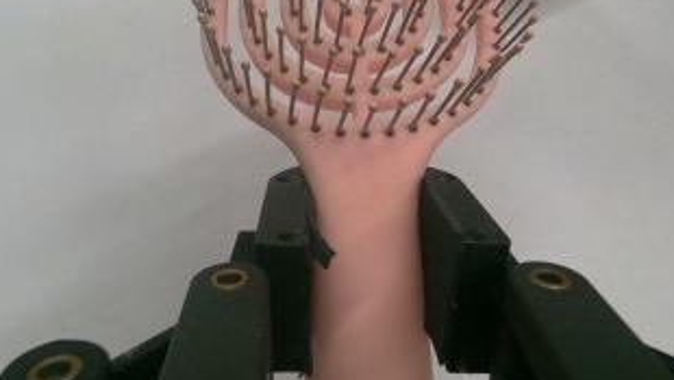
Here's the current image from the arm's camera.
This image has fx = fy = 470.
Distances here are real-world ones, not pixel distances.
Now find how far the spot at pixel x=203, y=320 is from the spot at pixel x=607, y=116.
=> 229 millimetres
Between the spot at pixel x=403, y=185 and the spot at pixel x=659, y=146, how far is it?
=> 189 millimetres
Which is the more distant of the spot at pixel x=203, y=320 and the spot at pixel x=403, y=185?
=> the spot at pixel x=403, y=185
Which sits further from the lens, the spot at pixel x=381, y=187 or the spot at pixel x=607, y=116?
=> the spot at pixel x=607, y=116
